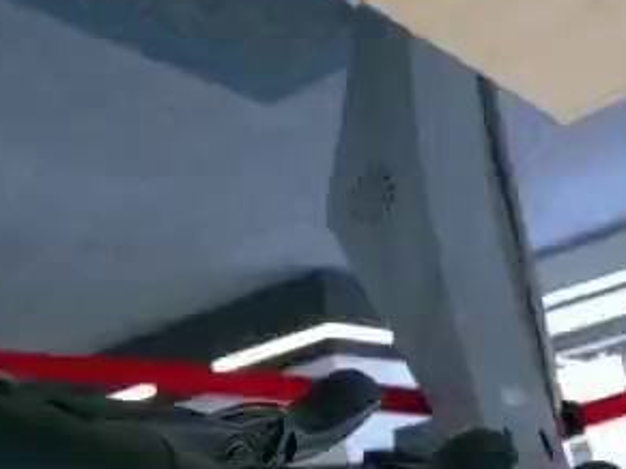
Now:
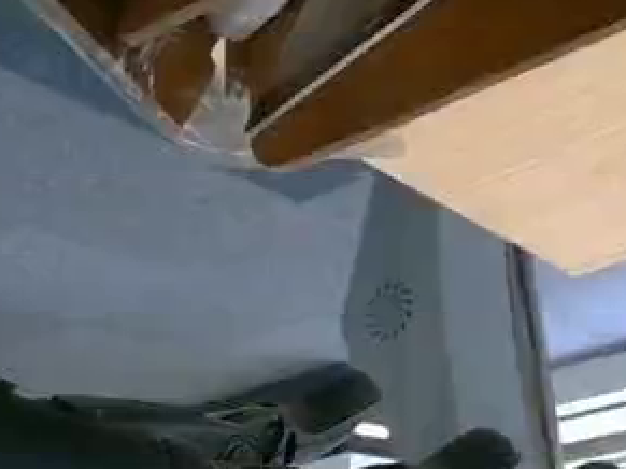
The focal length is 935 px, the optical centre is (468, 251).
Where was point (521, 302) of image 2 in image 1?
[501, 186]
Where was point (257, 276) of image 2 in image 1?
[233, 184]
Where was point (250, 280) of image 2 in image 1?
[227, 189]
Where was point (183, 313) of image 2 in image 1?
[162, 226]
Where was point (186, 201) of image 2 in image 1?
[158, 109]
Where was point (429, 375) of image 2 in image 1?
[417, 256]
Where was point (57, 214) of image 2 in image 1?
[28, 129]
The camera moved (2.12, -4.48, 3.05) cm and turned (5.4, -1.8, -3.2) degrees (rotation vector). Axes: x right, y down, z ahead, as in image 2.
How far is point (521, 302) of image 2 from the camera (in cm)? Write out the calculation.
In image 1: (501, 186)
Lens distortion: small
With the camera's turn undone = (501, 186) rotated by (-5.4, 1.8, 3.2) degrees = (531, 277)
Parallax in y = 277 - 302 = -25 px
Pixels from centre = 277 - 251 = 26 px
Depth = (focal length × move down - pixels from centre × move ahead) / parallax = (935 × (-4.48) - 26 × 3.05) / (-25) = (-4188.8 - 79.3) / (-25) = -4268.1 / (-25) = 170.7 cm
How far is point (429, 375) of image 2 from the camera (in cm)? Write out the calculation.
In image 1: (417, 256)
Lens distortion: small
With the camera's turn undone = (417, 256) rotated by (-5.4, 1.8, 3.2) degrees = (444, 342)
Parallax in y = 342 - 375 = -33 px
Pixels from centre = 342 - 251 = 91 px
Depth = (focal length × move down - pixels from centre × move ahead) / parallax = (935 × (-4.48) - 91 × 3.05) / (-33) = (-4188.8 - 277.55) / (-33) = -4466.35 / (-33) = 135.3 cm
